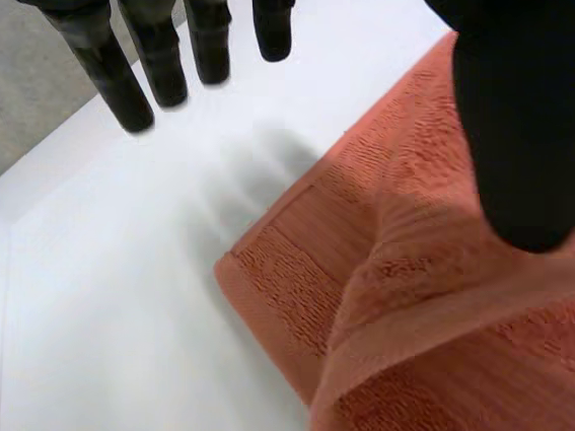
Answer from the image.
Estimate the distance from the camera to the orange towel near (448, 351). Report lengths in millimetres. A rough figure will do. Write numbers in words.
One hundred twenty-six millimetres.
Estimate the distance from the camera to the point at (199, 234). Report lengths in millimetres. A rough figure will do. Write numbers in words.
Two hundred thirty-nine millimetres.
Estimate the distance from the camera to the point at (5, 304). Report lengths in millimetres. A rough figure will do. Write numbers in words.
Three hundred millimetres.
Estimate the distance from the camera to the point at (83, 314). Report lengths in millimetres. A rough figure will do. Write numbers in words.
Two hundred forty-six millimetres.
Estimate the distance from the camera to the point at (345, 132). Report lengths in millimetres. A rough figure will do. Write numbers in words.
Two hundred thirty millimetres.
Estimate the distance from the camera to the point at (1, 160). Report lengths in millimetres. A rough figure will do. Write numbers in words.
Four hundred ninety-two millimetres.
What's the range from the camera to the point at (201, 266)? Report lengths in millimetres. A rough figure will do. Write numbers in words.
Two hundred twenty-two millimetres.
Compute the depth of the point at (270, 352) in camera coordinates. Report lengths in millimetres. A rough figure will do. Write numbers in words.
One hundred seventy-two millimetres.
